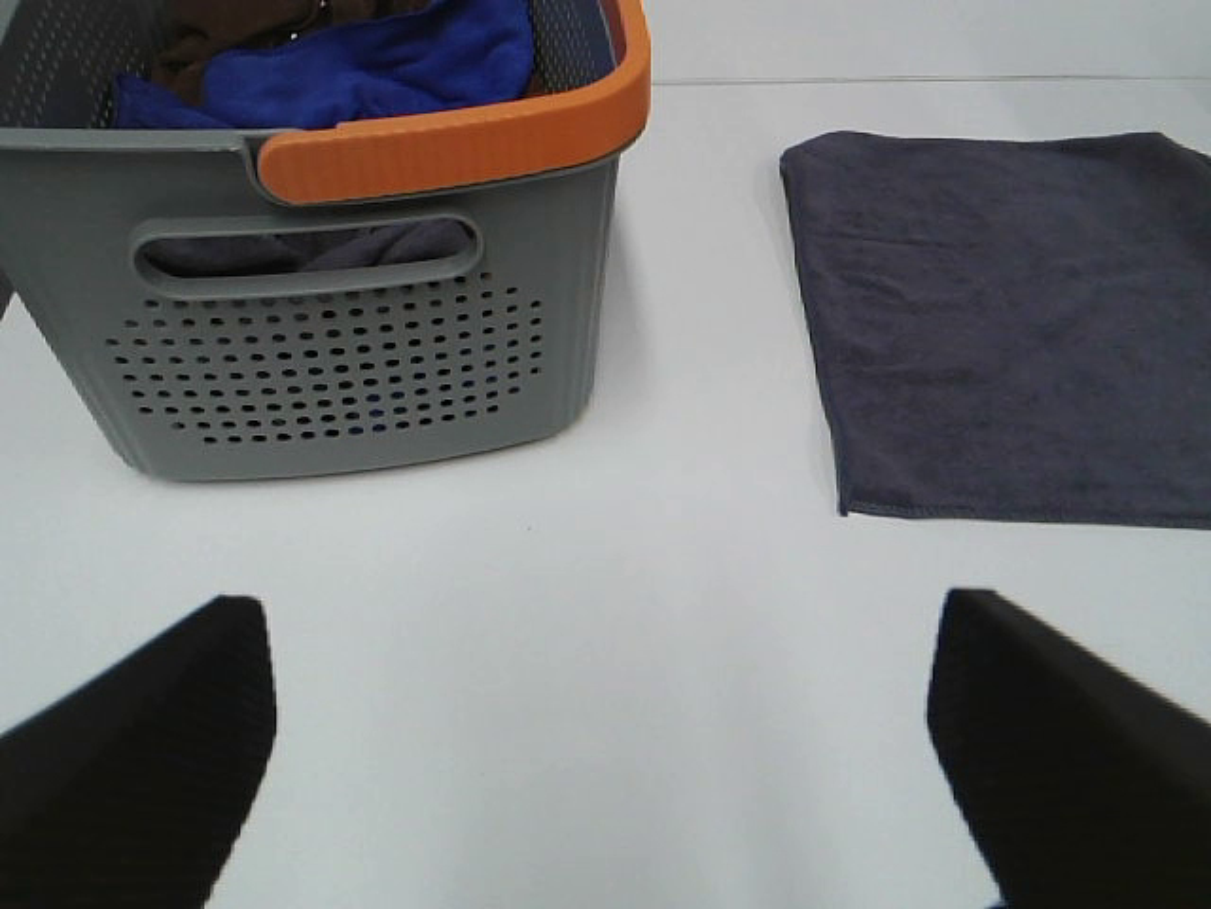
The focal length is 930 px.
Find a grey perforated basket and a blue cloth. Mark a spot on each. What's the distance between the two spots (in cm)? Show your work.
Grey perforated basket: pixel (398, 364), depth: about 39.2 cm
Blue cloth: pixel (451, 55), depth: about 57.4 cm
Gap across the image: about 19.8 cm
Depth gap = 57.4 - 39.2 = 18.2 cm
Total distance = sqrt(gap across the image^2 + depth gap^2) = sqrt(19.8^2 + 18.2^2) = 26.9 cm
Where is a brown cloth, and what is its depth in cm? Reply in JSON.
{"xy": [178, 65], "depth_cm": 57.3}
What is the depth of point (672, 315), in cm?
53.9
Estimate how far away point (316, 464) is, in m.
0.433
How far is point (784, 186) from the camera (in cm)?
63.1
